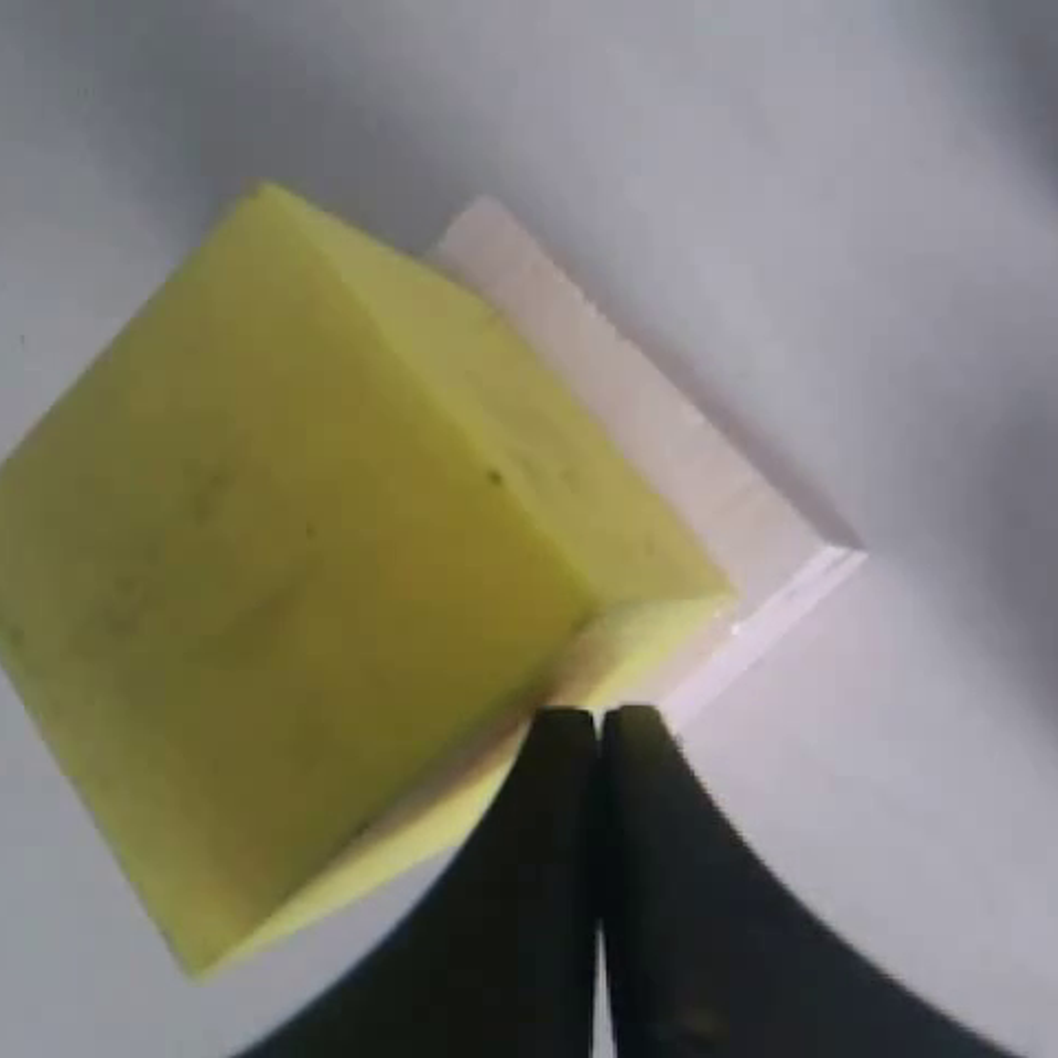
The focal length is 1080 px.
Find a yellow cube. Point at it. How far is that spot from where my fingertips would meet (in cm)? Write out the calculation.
Where the fingertips would meet: at (598, 793), depth: about 12.0 cm
Yellow cube: at (316, 534), depth: about 11.6 cm
Forward = object depth - fingertip depth = 11.6 - 12.0 = -0.4 cm
Right of the fingertips: about -3.0 cm
Down from the fingertips: about -2.9 cm
Total distance = sqrt(forward^2 + right^2 + down^2) = sqrt((-0.4)^2 + (-3.0)^2 + (-2.9)^2) = 4.2 cm
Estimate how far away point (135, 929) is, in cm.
28.4
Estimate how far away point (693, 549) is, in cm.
15.3
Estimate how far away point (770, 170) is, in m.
0.244
